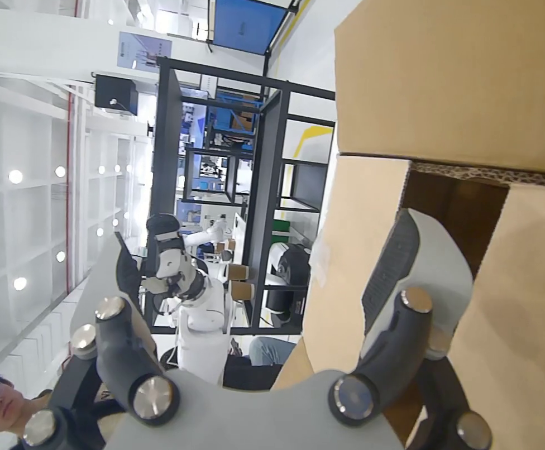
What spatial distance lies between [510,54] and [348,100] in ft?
0.47

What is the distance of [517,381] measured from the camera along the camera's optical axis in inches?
4.33

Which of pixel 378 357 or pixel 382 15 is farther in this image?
pixel 382 15

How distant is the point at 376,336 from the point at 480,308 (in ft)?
0.29

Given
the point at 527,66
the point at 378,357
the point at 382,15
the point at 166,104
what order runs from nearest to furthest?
the point at 378,357 → the point at 527,66 → the point at 382,15 → the point at 166,104

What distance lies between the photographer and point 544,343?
101 millimetres

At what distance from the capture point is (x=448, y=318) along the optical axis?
0.07 meters

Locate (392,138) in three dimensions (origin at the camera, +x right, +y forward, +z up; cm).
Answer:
(8.6, 19.4, 6.0)

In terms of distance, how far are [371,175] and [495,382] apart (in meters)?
0.15

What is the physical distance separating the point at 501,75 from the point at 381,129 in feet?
0.32

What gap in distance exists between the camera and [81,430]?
0.221ft

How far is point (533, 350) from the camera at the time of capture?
0.10 meters

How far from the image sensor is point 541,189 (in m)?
0.10

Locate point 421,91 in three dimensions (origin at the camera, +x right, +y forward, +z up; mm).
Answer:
(87, 152, 76)

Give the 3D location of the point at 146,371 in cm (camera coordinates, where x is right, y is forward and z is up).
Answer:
(-3.1, 6.8, -3.7)

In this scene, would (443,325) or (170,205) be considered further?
(170,205)

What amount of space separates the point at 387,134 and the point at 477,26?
0.09m

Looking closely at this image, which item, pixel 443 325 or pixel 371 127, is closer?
pixel 443 325

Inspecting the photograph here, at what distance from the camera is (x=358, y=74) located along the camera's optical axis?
0.682ft

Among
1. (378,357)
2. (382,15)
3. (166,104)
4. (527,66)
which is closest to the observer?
(378,357)

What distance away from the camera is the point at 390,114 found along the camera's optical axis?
186 millimetres

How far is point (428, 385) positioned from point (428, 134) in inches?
5.35

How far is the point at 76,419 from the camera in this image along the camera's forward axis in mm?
68
